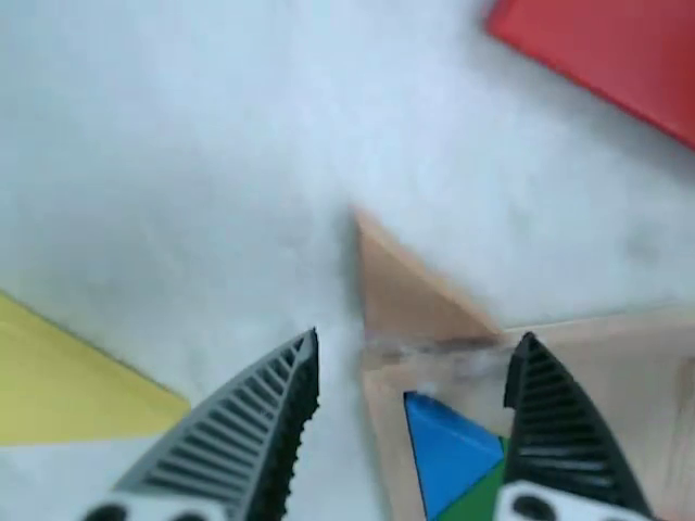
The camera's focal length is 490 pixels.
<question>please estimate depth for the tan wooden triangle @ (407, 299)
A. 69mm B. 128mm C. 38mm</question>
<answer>B</answer>
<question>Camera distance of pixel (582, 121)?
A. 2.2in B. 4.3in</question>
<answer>B</answer>
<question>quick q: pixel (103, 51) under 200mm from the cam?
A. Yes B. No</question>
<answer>A</answer>
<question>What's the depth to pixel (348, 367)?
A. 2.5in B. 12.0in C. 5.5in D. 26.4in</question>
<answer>C</answer>
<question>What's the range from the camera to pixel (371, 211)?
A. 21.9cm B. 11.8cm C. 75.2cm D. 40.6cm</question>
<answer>B</answer>
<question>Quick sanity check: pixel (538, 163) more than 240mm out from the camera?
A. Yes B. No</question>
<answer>B</answer>
